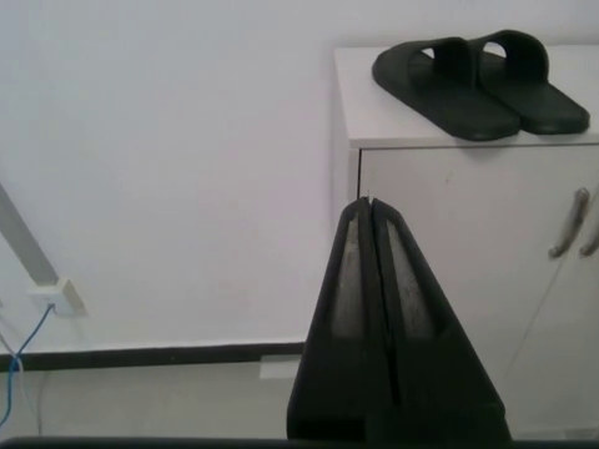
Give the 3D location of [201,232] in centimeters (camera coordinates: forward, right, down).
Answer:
(70.5, -16.4, 1.4)

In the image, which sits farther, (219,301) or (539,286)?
(219,301)

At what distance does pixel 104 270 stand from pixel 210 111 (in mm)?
369

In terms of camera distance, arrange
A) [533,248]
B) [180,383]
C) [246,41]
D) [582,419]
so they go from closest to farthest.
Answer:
[533,248], [246,41], [582,419], [180,383]

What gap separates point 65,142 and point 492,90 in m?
0.56

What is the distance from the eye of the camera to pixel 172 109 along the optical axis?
0.58 meters

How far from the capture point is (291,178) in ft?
2.10

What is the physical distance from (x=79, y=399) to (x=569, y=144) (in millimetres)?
990

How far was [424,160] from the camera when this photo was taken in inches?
13.04

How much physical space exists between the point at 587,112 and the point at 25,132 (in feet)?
2.23

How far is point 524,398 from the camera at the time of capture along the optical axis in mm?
621

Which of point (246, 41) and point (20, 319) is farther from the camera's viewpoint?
point (20, 319)

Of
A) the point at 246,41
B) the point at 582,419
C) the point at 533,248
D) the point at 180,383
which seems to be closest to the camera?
the point at 533,248

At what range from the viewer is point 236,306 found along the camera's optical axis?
816 millimetres

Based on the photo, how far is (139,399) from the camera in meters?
0.88

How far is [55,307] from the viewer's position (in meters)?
0.79

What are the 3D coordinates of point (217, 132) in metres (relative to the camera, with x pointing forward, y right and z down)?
(0.599, -0.116, -0.131)

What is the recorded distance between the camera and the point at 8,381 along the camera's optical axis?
3.021ft

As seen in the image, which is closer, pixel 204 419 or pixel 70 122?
pixel 70 122

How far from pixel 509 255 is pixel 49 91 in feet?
1.98

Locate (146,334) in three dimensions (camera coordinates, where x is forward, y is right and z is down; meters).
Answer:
(0.869, -0.314, 0.228)

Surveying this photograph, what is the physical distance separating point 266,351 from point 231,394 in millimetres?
114

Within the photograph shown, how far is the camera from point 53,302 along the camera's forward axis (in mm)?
774
